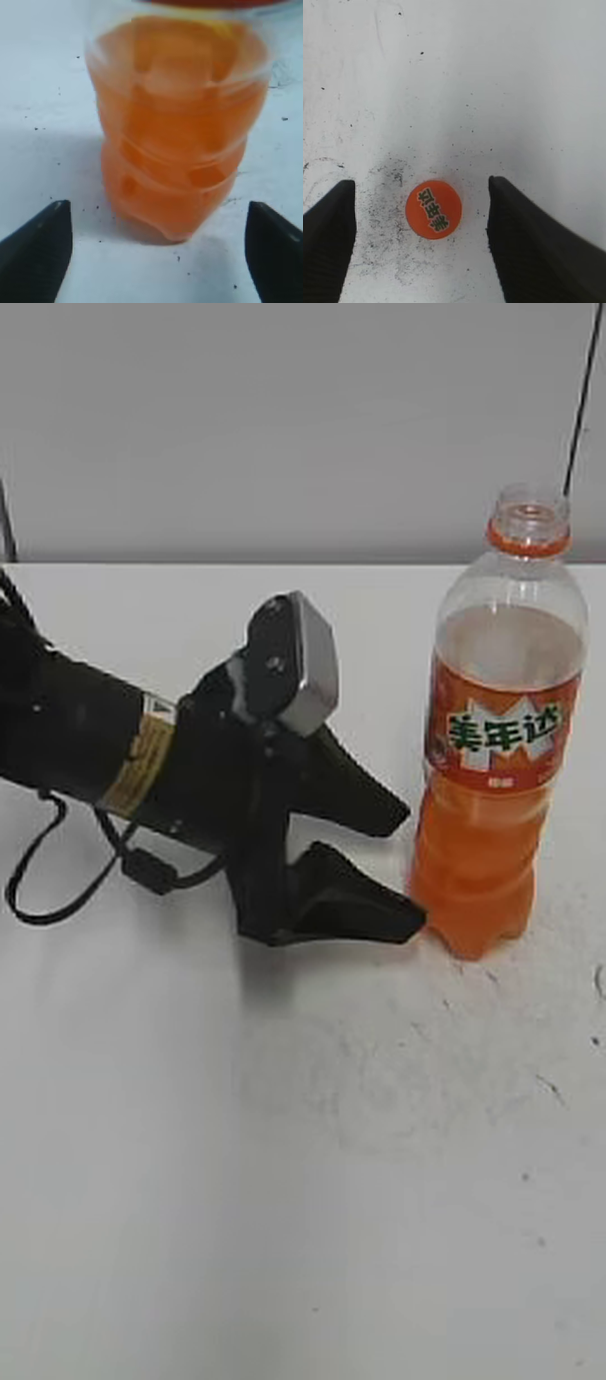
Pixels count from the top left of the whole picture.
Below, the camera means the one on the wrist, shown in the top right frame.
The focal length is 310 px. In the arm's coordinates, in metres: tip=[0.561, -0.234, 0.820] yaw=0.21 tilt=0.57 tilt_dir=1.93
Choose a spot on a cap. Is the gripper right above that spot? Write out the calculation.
Cap: pixel (433, 210)
Going straight down, the gripper lands at: (428, 199)
Offset right in the image ≈ 0.003 m
Offset up in the image ≈ -0.005 m
Image right, in the arm's axes = (cos(yaw), sin(yaw)) = (cos(0.21), sin(0.21)) = (0.978, 0.208)
Image up, in the arm's axes = (-sin(yaw), cos(yaw)) = (-0.208, 0.978)
Move = offset right × image right + offset up × image up = 0.003 × (0.978, 0.208) + (-0.005) × (-0.208, 0.978) = (0.004, -0.004) m
Target = tip + move = (0.561, -0.234) + (0.004, -0.004) = (0.565, -0.238) m
Distance to move = √(0.004² + (-0.004)²) = 0.006 m
Lined up (within 0.02 m)? 0.006 < 0.02, so yes
